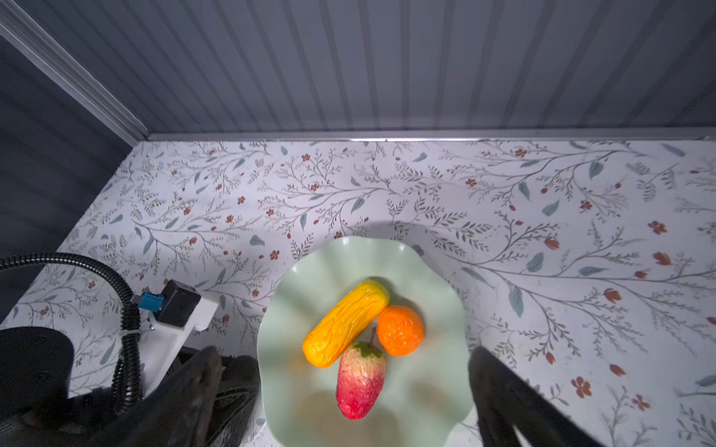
Does the strawberry at pixel <361, 370> span less than 0.8 in in width? Reply YES or NO. NO
From the fruit bowl at pixel <423, 404> to the strawberry at pixel <361, 370>: what is the 3D move in camera-relative left/right, up/down and forward/back? I need it in inches. left 2 in, up 1 in, forward 0 in
